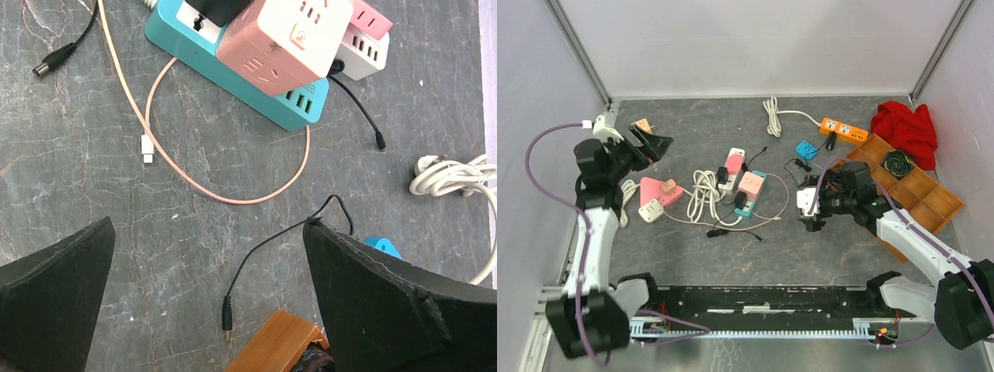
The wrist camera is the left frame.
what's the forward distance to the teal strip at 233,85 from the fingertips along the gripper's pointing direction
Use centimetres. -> 15.5 cm
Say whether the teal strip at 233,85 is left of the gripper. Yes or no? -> no
